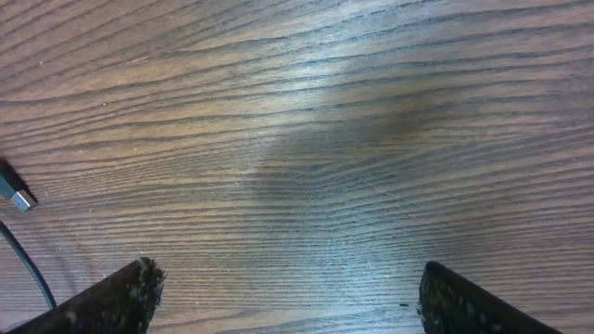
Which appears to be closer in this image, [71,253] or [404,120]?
[404,120]

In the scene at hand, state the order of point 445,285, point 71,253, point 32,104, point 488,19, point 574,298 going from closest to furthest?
point 445,285 → point 488,19 → point 574,298 → point 32,104 → point 71,253

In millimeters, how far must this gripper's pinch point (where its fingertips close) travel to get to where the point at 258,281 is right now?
104

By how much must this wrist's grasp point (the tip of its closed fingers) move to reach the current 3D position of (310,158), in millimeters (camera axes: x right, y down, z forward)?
(9, -39, 66)

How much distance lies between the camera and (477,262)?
0.16 m

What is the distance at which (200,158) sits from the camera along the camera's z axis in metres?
0.17

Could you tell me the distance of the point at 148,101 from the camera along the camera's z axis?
0.17m

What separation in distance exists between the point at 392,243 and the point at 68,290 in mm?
244

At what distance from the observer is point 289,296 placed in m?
0.19

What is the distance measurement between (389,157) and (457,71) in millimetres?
49

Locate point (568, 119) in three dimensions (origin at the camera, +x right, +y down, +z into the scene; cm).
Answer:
(12.0, -2.0, 13.0)

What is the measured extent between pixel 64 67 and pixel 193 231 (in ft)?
0.41

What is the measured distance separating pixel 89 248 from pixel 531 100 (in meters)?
0.28

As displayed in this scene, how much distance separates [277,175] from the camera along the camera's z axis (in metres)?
0.17

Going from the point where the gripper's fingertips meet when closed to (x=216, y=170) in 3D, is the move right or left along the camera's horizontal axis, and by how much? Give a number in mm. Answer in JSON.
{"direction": "left", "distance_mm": 45}

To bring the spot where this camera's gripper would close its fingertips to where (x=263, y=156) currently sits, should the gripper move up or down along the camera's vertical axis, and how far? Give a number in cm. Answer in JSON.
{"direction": "up", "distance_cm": 4.0}

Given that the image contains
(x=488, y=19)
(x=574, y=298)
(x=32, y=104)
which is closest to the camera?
(x=488, y=19)

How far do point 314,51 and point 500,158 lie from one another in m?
0.10

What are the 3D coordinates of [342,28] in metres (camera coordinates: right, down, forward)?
(0.022, -0.064, 0.140)

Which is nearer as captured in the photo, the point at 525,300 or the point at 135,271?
the point at 135,271

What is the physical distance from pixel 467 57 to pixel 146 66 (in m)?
0.16

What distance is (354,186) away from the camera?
6.27 inches

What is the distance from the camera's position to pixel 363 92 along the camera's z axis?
0.15 metres

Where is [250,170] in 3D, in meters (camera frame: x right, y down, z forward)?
(-0.025, 0.003, 0.170)

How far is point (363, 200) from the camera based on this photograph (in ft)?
0.53

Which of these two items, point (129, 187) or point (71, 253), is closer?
point (129, 187)

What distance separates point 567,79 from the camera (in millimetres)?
127
